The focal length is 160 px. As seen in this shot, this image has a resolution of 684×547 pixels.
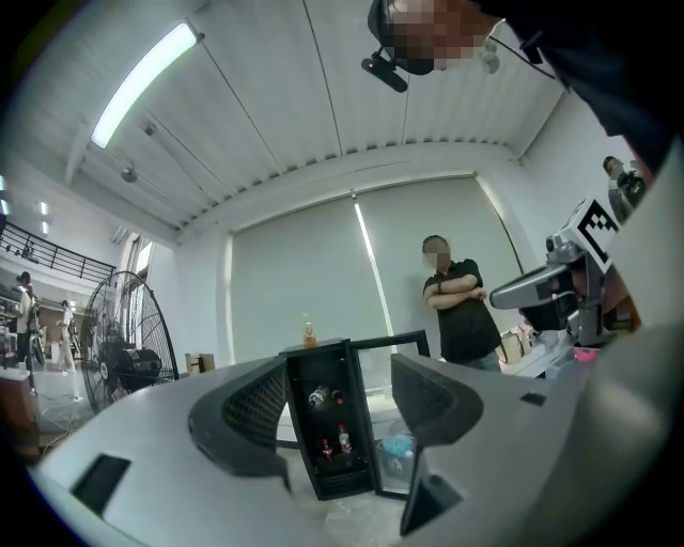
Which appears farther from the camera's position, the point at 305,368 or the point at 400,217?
the point at 400,217

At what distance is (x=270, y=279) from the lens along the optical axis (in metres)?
1.76

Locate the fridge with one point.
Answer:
(329,471)

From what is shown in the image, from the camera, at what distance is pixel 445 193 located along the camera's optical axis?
1.68 metres

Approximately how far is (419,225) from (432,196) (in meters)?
0.50

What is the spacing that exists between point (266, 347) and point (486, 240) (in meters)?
2.75

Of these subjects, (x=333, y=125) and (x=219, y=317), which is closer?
(x=333, y=125)

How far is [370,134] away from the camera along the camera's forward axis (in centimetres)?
141.2

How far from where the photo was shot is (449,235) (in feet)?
5.07

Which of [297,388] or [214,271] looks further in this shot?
[214,271]

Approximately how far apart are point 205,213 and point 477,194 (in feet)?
12.60

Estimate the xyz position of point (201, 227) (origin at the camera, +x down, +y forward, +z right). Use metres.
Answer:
(-0.719, 1.910, -2.112)

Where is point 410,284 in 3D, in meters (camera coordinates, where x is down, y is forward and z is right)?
(0.097, 1.485, 0.665)

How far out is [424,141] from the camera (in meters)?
1.52

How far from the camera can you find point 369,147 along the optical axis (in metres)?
1.59

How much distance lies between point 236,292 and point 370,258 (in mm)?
1670

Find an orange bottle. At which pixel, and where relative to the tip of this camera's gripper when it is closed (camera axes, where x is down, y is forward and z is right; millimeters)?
(308,334), offset (328, 860, -222)

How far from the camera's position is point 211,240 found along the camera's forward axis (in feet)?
6.08

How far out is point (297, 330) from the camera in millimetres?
1568
